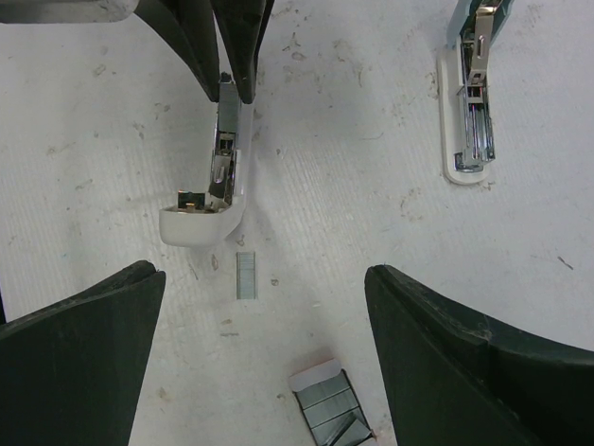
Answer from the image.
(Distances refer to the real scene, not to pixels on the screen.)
The estimated distance from the spot at pixel (x=101, y=44) to the spot at pixel (x=46, y=255) is 168 mm.
The range from the camera to the spot at pixel (x=113, y=317) is 103 mm.
The range from the camera to the spot at pixel (x=30, y=423) is 66 mm.
Between the spot at pixel (x=44, y=360) and the spot at pixel (x=101, y=44), the one lying at greater depth is the spot at pixel (x=101, y=44).
